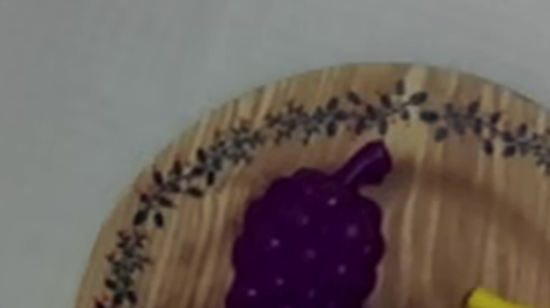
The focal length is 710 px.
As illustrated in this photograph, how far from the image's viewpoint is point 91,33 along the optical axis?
42.0 cm

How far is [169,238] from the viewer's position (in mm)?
374

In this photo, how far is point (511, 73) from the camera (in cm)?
35.6

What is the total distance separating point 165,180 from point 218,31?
91 mm

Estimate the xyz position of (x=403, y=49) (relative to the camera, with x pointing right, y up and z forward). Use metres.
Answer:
(0.070, 0.056, 0.372)

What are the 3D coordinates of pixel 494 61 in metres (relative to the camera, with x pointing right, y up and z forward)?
(0.117, 0.050, 0.359)

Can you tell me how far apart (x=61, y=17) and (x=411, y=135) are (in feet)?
0.758

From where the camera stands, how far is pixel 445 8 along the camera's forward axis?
14.58 inches

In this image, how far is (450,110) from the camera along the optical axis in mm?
351

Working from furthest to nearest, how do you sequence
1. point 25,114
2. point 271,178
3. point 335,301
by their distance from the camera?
point 25,114 → point 271,178 → point 335,301

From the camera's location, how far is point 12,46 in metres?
0.434

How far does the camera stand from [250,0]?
39.9 centimetres

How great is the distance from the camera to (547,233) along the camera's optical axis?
1.088ft

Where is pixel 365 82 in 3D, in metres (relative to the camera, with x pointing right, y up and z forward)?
(0.047, 0.037, 0.364)

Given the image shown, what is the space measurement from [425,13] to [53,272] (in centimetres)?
26.0

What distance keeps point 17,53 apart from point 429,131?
263 mm

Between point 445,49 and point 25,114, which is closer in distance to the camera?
point 445,49

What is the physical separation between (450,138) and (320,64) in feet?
0.272

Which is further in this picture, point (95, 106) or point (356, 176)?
point (95, 106)

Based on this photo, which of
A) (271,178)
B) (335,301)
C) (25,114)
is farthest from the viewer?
(25,114)

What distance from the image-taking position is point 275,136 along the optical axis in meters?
0.370

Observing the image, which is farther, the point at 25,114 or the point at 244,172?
the point at 25,114

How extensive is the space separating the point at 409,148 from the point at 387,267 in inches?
2.44
